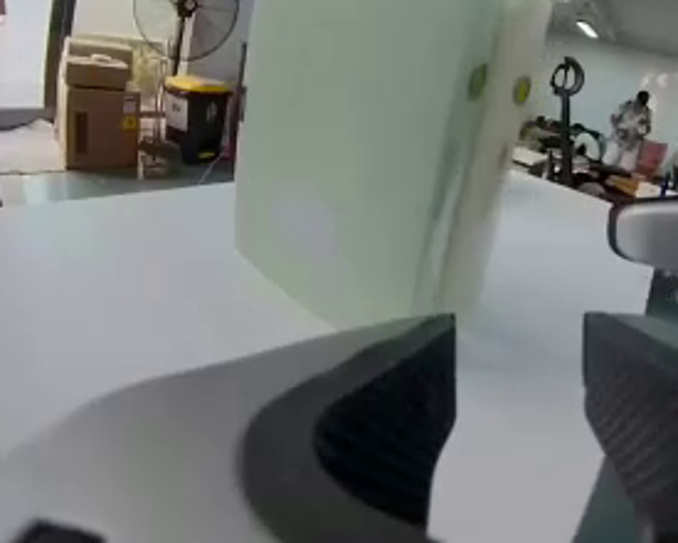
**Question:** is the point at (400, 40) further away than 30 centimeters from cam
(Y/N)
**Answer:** N.

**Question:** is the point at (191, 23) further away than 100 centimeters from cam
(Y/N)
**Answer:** Y.

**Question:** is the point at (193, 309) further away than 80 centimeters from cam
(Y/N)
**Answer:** N.

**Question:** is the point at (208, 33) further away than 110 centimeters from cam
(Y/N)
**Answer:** Y.

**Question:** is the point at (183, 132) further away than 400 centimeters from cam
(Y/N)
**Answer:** N.

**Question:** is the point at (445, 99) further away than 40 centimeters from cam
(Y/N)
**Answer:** N.

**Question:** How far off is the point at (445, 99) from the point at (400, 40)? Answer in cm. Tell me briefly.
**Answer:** About 5 centimeters.

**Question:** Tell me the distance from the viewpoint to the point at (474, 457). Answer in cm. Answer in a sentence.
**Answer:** Its depth is about 26 centimeters.

